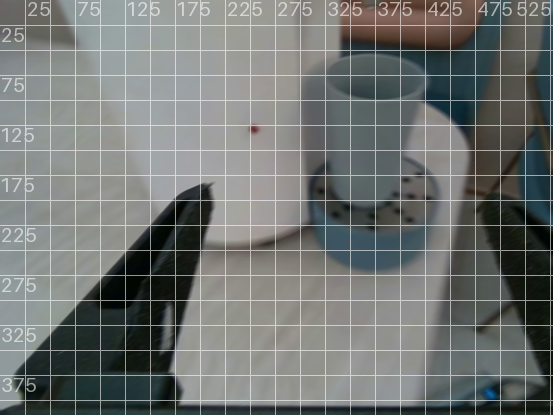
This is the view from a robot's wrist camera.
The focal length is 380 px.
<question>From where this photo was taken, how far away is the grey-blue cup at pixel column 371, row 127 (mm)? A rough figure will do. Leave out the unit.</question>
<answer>274</answer>
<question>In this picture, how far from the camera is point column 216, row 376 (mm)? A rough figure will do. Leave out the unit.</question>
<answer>288</answer>
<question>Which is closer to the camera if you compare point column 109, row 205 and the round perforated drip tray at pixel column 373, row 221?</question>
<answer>round perforated drip tray at pixel column 373, row 221</answer>
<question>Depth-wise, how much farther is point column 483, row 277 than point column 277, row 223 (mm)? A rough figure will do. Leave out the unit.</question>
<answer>736</answer>
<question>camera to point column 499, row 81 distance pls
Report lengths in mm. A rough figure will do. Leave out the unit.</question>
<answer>974</answer>
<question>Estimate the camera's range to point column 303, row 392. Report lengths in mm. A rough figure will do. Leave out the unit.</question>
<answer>269</answer>
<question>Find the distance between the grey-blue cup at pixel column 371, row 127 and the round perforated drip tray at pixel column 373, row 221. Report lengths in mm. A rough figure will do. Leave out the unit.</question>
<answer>89</answer>
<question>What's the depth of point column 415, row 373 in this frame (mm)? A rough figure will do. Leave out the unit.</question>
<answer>266</answer>
